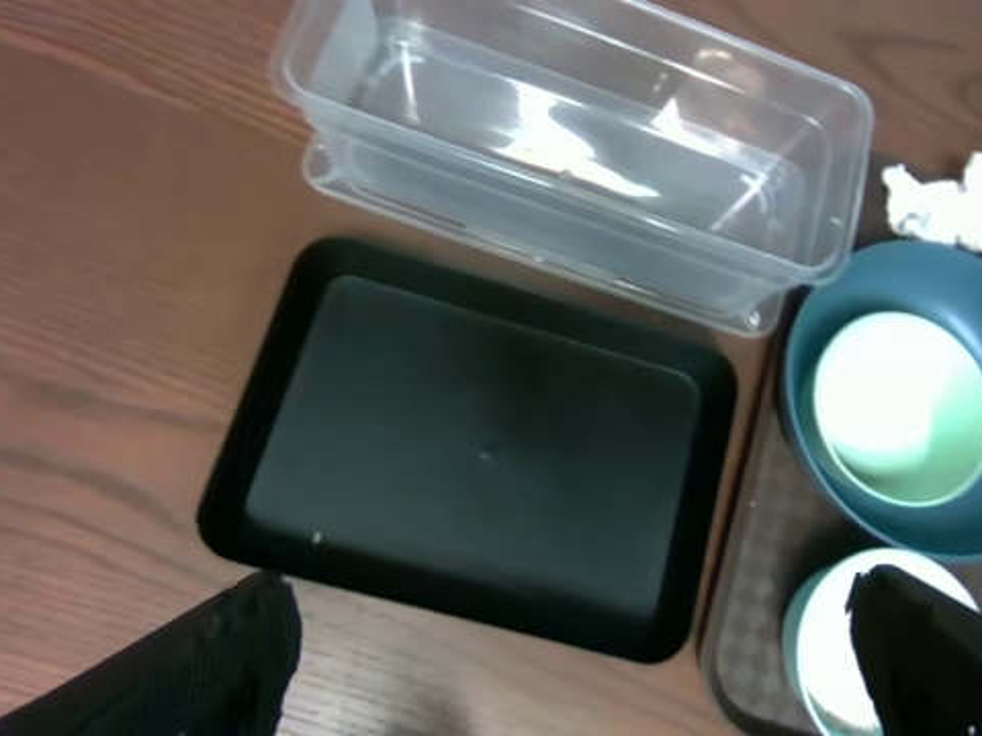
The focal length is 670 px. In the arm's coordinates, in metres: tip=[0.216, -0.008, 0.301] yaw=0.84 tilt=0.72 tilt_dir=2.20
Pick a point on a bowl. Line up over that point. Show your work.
Bowl: at (921, 279)
Spot straight below the gripper: (471, 548)
Error right in the picture ≈ 0.295 m
Error up in the picture ≈ 0.181 m
Picture right, in the arm's axes = (cos(yaw), sin(yaw)) = (cos(0.84), sin(0.84)) = (0.667, 0.745)
Picture up, in the arm's axes = (-sin(yaw), cos(yaw)) = (-0.745, 0.667)
Move = error right · picture right + error up · picture up = 0.295 · (0.667, 0.745) + 0.181 · (-0.745, 0.667) = (0.062, 0.341) m
New position = tip + move = (0.216, -0.008) + (0.062, 0.341) = (0.278, 0.333) m
Distance to move = √(0.062² + 0.341²) = 0.347 m
Lined up to begin with (within 0.02 m)? 0.347 ≥ 0.02, so no
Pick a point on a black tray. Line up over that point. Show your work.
Black tray: at (471, 463)
Spot straight below the gripper: (471, 548)
Error right in the picture ≈ -0.002 m
Error up in the picture ≈ 0.050 m
Picture right, in the arm's axes = (cos(yaw), sin(yaw)) = (cos(0.84), sin(0.84)) = (0.667, 0.745)
Picture up, in the arm's axes = (-sin(yaw), cos(yaw)) = (-0.745, 0.667)
Move = error right · picture right + error up · picture up = -0.002 · (0.667, 0.745) + 0.050 · (-0.745, 0.667) = (-0.039, 0.032) m
New position = tip + move = (0.216, -0.008) + (-0.039, 0.032) = (0.177, 0.024) m
Distance to move = √((-0.039)² + 0.032²) = 0.050 m
Lined up to begin with (within 0.02 m)? 0.050 ≥ 0.02, so no
